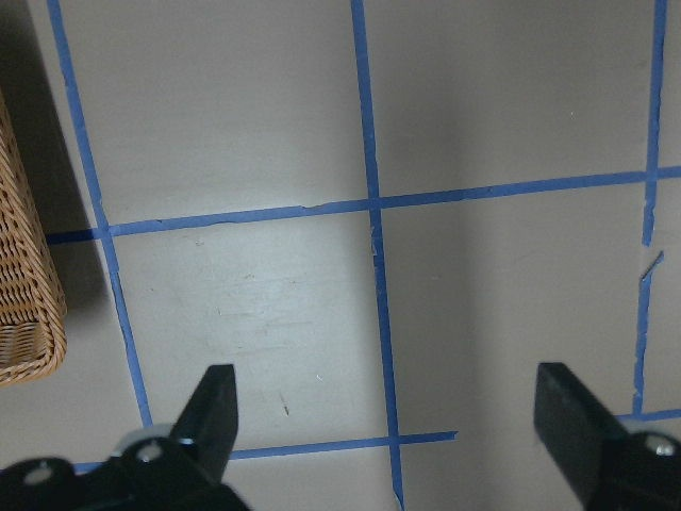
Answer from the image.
Camera-wise, the spot at (153,466) or the spot at (397,284), which is closer? Format: JSON
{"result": "spot at (153,466)"}

camera to the spot at (189,449) longer than camera to the spot at (326,202)? Format: JSON
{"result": false}

Which one's nearer, the spot at (167,415) or the spot at (630,51)? Format: JSON
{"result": "spot at (630,51)"}

Estimate the camera's range to the spot at (326,468). (in cm) Format: JSON
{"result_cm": 49.9}

Determine the distance from the spot at (326,468) to the spot at (326,202). (in cm) Format: JSON
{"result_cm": 26.9}

dist the spot at (189,449) to the spot at (630,51)? (in cm) Format: JSON
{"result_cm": 44.1}

